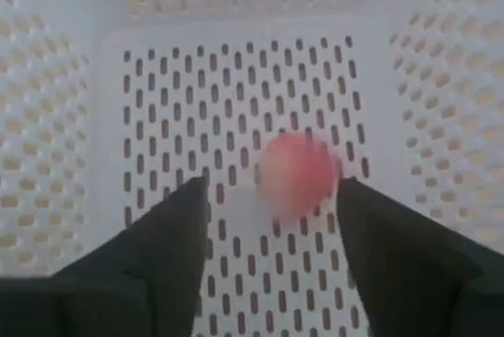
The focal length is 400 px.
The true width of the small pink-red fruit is 3 centimetres.
